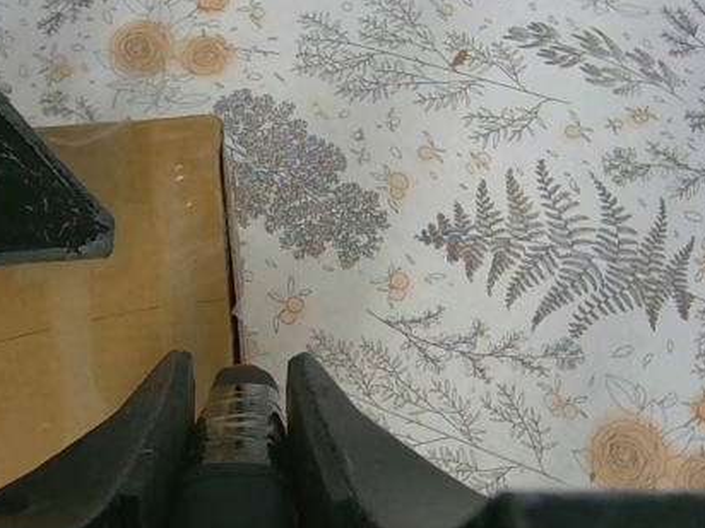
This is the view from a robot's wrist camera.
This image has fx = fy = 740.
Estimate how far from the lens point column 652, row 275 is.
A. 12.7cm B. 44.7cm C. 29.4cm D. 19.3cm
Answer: B.
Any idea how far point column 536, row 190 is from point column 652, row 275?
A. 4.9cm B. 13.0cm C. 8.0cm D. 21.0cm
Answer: C.
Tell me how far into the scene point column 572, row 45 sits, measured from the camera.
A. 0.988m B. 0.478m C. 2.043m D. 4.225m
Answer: B.
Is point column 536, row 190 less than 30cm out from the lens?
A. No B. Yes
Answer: A.
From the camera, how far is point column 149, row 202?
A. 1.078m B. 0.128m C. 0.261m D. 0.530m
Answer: C.
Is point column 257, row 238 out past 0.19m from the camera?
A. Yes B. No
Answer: A.
